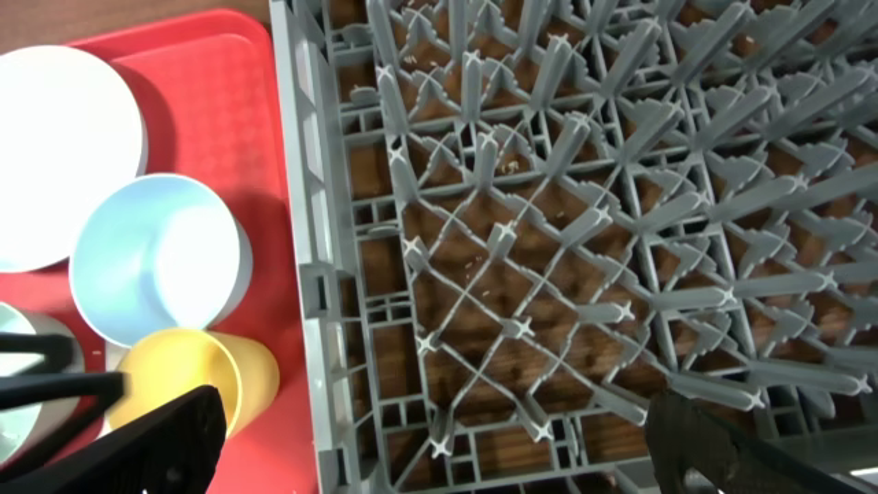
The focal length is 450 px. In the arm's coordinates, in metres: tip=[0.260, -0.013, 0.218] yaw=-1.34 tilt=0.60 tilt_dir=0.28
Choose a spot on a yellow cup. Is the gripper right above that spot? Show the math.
Yellow cup: pixel (181, 358)
Going straight down, the gripper lands at: (448, 350)
Offset right in the picture ≈ -0.177 m
Offset up in the picture ≈ -0.006 m
Picture right, in the arm's axes = (cos(yaw), sin(yaw)) = (cos(-1.34), sin(-1.34)) = (0.229, -0.973)
Picture up, in the arm's axes = (-sin(yaw), cos(yaw)) = (0.973, 0.229)
Move = offset right · picture right + offset up · picture up = -0.177 · (0.229, -0.973) + (-0.006) · (0.973, 0.229) = (-0.046, 0.171) m
New position = tip + move = (0.260, -0.013) + (-0.046, 0.171) = (0.214, 0.158) m
Length of the move = √((-0.046)² + 0.171²) = 0.177 m
Lined up (within 0.02 m)? 0.177 ≥ 0.02, so no
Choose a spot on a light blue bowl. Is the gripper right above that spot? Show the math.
Light blue bowl: pixel (162, 254)
Going straight down, the gripper lands at: (448, 350)
Offset right in the picture ≈ -0.219 m
Offset up in the picture ≈ 0.070 m
Picture right, in the arm's axes = (cos(yaw), sin(yaw)) = (cos(-1.34), sin(-1.34)) = (0.229, -0.973)
Picture up, in the arm's axes = (-sin(yaw), cos(yaw)) = (0.973, 0.229)
Move = offset right · picture right + offset up · picture up = -0.219 · (0.229, -0.973) + 0.070 · (0.973, 0.229) = (0.018, 0.229) m
New position = tip + move = (0.260, -0.013) + (0.018, 0.229) = (0.278, 0.216) m
Length of the move = √(0.018² + 0.229²) = 0.230 m
Lined up (within 0.02 m)? 0.230 ≥ 0.02, so no
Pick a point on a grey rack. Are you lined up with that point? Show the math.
Grey rack: pixel (611, 150)
Going straight down, the gripper lands at: (448, 350)
Offset right in the picture ≈ 0.118 m
Offset up in the picture ≈ 0.142 m
Picture right, in the arm's axes = (cos(yaw), sin(yaw)) = (cos(-1.34), sin(-1.34)) = (0.229, -0.973)
Picture up, in the arm's axes = (-sin(yaw), cos(yaw)) = (0.973, 0.229)
Move = offset right · picture right + offset up · picture up = 0.118 · (0.229, -0.973) + 0.142 · (0.973, 0.229) = (0.165, -0.082) m
New position = tip + move = (0.260, -0.013) + (0.165, -0.082) = (0.425, -0.095) m
Length of the move = √(0.165² + (-0.082)²) = 0.184 m
Lined up (within 0.02 m)? 0.184 ≥ 0.02, so no
